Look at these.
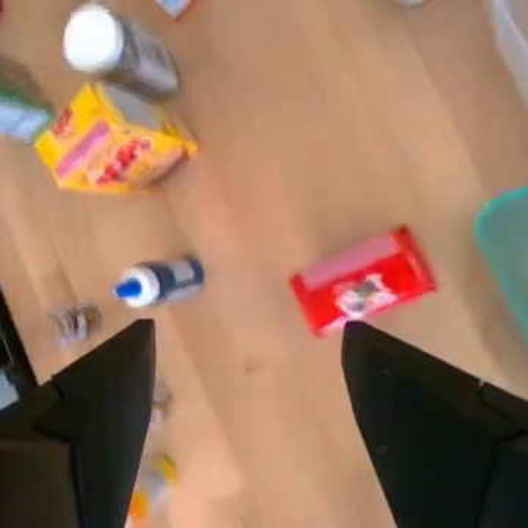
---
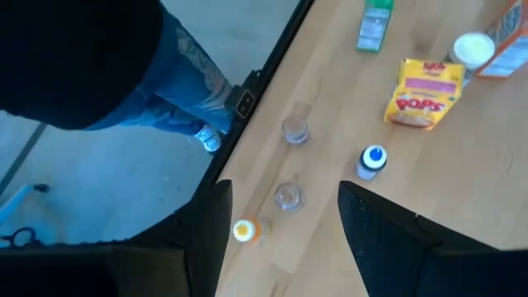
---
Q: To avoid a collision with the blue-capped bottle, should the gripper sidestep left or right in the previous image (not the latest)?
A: Right
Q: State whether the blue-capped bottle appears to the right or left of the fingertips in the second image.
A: Right
